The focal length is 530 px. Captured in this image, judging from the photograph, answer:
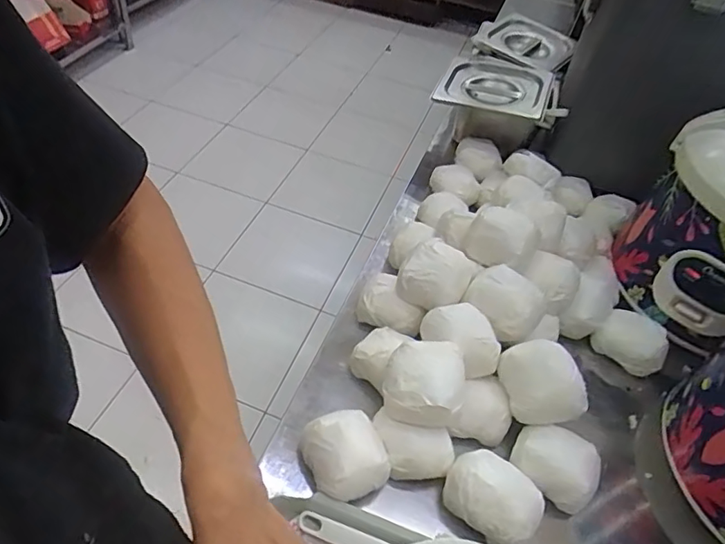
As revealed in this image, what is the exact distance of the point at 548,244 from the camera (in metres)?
0.678

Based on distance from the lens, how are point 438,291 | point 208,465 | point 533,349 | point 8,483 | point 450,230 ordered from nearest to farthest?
1. point 8,483
2. point 208,465
3. point 533,349
4. point 438,291
5. point 450,230

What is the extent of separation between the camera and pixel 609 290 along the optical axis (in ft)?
2.323

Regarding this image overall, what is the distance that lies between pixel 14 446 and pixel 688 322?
26.92 inches

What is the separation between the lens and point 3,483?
232 mm

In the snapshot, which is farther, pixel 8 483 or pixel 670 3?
pixel 670 3

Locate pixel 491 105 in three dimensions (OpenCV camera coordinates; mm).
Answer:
(205, -266, 855)

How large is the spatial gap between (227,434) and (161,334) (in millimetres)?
82

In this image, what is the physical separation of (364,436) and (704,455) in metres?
0.311

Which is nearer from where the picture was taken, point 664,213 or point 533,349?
point 533,349

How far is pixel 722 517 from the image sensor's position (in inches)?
19.74

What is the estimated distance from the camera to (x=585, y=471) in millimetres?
514

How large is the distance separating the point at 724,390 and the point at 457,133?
1.856 feet

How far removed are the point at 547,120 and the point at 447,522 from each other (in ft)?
1.970

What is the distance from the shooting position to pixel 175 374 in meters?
0.354

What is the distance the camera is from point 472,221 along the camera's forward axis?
666 mm

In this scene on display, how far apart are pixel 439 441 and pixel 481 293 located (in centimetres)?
17.4

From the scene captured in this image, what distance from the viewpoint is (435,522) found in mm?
517

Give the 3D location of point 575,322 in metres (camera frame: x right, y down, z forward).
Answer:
(0.255, 0.060, 0.647)

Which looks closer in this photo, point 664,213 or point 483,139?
point 664,213

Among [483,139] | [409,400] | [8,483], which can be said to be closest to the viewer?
[8,483]

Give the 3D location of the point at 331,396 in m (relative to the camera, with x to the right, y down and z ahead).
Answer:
(-0.034, 0.137, 0.581)

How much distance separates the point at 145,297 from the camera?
36.2 centimetres
